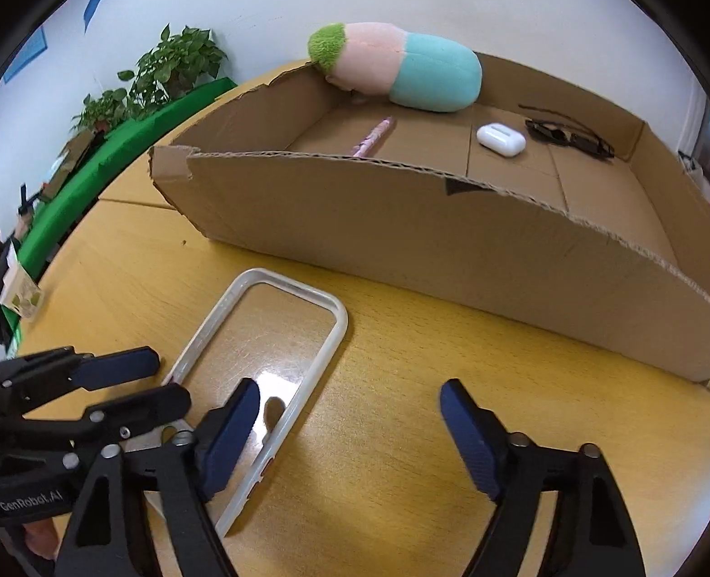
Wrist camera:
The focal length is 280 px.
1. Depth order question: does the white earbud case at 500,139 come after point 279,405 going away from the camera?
yep
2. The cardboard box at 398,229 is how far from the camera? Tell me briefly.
The camera sees the cardboard box at 398,229 at a depth of 9.9 cm.
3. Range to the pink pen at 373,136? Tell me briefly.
The distance from the camera to the pink pen at 373,136 is 21.5 cm.
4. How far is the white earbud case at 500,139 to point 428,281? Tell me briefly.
A string stretched from the white earbud case at 500,139 to point 428,281 would measure 17.5 cm.
